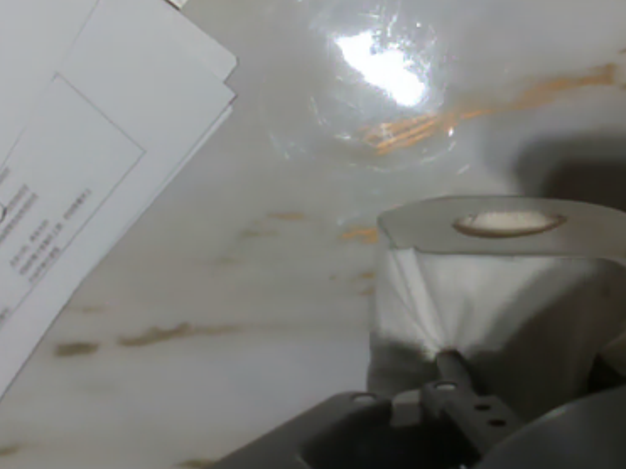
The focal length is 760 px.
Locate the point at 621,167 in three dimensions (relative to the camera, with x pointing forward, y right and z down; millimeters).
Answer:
(287, 120, -26)

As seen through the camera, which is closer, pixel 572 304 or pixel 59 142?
pixel 572 304

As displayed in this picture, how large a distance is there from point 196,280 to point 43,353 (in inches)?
2.93

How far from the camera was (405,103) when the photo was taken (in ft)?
0.978

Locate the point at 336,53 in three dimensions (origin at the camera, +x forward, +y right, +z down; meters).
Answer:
(0.300, 0.009, -0.072)

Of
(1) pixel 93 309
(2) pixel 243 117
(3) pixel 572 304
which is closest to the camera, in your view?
(3) pixel 572 304

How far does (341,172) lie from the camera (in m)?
0.307

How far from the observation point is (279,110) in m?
0.307

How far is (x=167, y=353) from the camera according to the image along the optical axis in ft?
1.087

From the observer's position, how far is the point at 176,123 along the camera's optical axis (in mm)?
315

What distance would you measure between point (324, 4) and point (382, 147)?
0.060 meters

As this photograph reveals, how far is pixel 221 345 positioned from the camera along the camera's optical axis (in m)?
0.327

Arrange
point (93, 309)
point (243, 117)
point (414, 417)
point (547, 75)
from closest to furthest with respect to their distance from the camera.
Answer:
1. point (414, 417)
2. point (547, 75)
3. point (243, 117)
4. point (93, 309)

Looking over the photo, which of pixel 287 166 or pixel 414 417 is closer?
pixel 414 417

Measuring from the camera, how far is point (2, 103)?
1.069ft

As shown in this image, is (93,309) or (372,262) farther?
(93,309)

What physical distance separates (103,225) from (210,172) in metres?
0.050

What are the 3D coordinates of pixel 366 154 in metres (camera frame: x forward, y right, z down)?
(0.304, 0.022, -0.032)

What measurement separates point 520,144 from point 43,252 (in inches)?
7.94

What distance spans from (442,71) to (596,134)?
0.065m

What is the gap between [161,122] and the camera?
316 millimetres

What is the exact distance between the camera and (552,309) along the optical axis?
176mm

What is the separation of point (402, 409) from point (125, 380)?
220 mm
